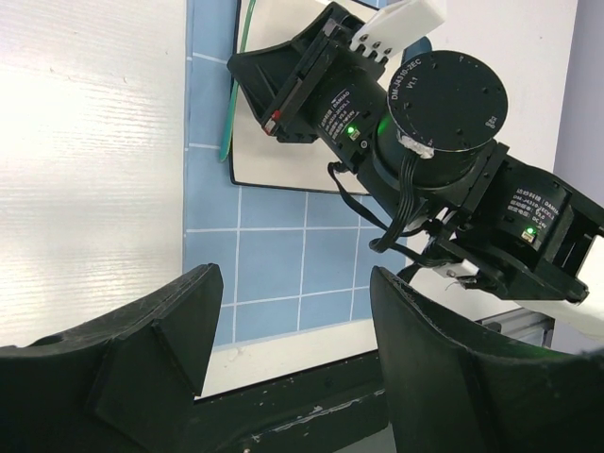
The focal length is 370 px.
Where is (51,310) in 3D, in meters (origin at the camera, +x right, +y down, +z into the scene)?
(-0.215, 0.068, 0.309)

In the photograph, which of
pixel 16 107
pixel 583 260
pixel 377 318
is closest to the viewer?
pixel 377 318

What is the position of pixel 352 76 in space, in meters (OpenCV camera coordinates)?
(0.032, -0.105, 0.253)

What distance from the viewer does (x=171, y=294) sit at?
4.14 inches

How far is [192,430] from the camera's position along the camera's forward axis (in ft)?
1.290

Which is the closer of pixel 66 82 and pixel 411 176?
pixel 411 176

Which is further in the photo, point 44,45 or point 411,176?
point 44,45

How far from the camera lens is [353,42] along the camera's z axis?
0.788 ft

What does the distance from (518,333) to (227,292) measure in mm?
651

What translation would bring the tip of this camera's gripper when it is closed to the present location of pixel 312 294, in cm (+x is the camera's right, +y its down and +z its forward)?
(1.3, 6.3, 30.4)

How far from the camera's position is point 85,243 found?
315 mm

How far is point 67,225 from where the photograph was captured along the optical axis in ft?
1.003

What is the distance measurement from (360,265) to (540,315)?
55.4 centimetres

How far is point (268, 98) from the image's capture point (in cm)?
29.4

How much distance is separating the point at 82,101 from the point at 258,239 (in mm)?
203

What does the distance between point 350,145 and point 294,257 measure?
0.677ft

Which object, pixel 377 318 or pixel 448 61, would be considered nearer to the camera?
pixel 377 318

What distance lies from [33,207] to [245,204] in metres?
0.183

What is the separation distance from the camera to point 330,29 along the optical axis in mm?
230

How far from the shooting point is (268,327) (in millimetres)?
426

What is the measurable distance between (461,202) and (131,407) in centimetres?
19.9

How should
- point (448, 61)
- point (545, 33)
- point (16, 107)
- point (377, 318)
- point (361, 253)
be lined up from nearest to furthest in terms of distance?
point (377, 318), point (448, 61), point (16, 107), point (361, 253), point (545, 33)

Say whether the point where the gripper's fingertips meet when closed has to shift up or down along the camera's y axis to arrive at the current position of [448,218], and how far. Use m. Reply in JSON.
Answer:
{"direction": "up", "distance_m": 0.023}

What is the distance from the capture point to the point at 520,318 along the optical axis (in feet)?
2.452

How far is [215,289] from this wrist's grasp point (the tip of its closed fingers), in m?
0.032

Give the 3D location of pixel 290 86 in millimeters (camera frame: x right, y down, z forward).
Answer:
(-11, -102, 262)

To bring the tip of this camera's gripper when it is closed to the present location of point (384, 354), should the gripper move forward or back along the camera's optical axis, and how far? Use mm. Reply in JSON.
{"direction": "back", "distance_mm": 30}
